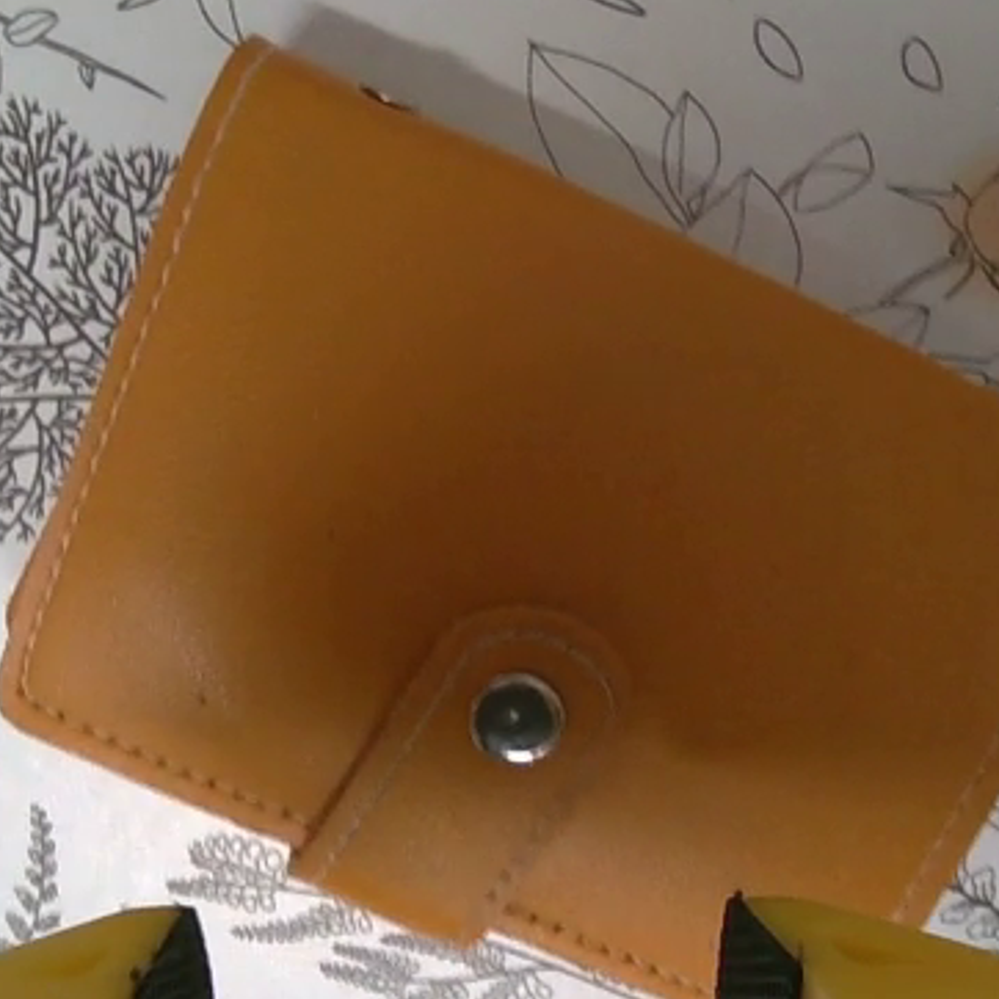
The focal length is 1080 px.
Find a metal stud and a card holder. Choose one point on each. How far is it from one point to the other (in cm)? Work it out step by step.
Metal stud: at (517, 718), depth ≈ 10.8 cm
Card holder: at (390, 431), depth ≈ 10.7 cm
Gap in the image plane ≈ 3.1 cm
Depth gap = 10.8 - 10.7 = 0.1 cm
Total distance = sqrt(gap in the image plane^2 + depth gap^2) = sqrt(3.1^2 + 0.1^2) = 3.1 cm
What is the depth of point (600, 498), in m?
0.11
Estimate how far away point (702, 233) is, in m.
0.12
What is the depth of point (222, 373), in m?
0.11
